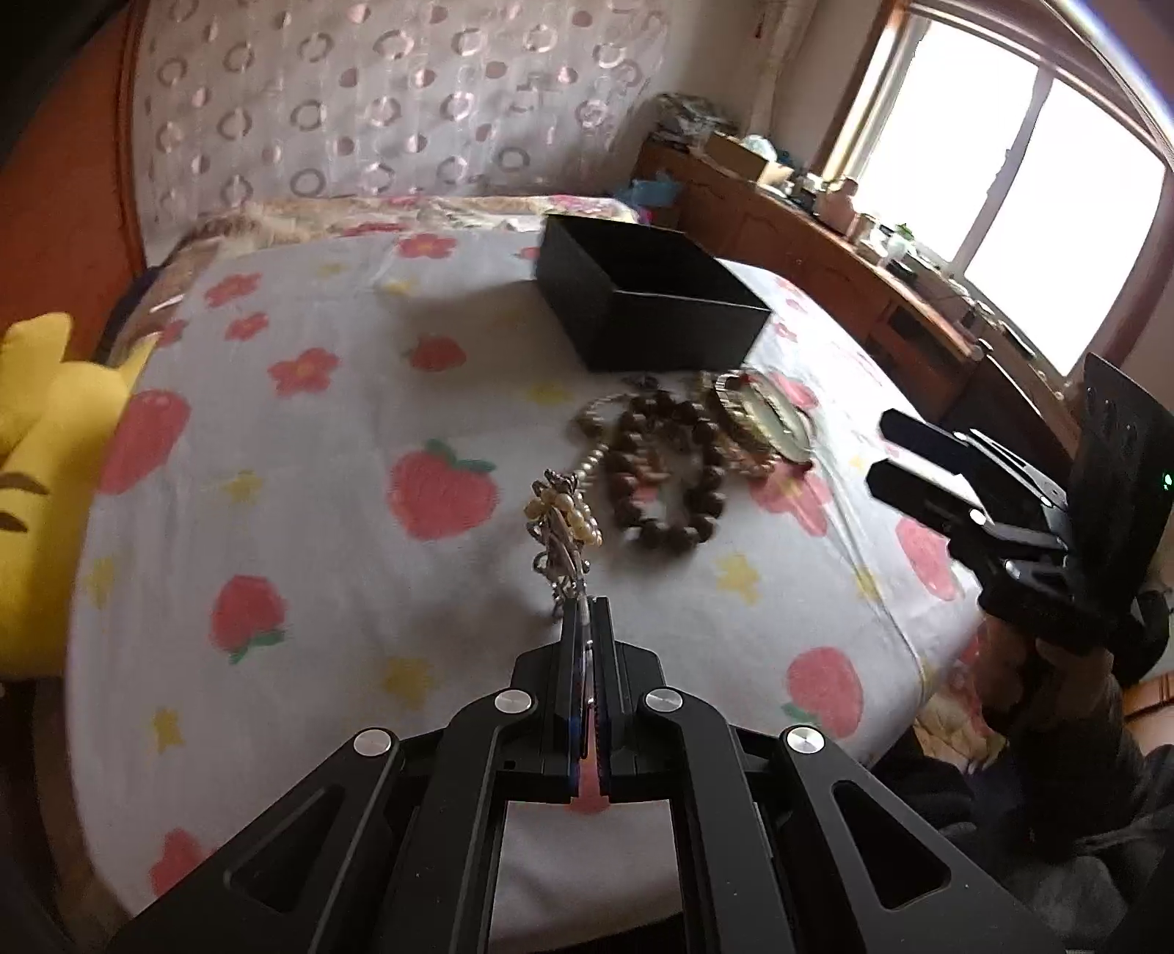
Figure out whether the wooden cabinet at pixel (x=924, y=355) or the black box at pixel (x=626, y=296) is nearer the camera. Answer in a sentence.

I'd say the black box.

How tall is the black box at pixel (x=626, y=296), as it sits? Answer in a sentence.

It's 5.8 centimeters tall.

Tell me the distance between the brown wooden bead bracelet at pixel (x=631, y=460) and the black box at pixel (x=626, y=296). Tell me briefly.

Estimated: 8.9 centimeters.

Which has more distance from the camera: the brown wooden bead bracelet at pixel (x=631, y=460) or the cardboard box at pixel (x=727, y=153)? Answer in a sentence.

It would be the cardboard box.

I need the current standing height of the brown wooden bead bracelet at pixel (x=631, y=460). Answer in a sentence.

I'd say 1.6 centimeters.

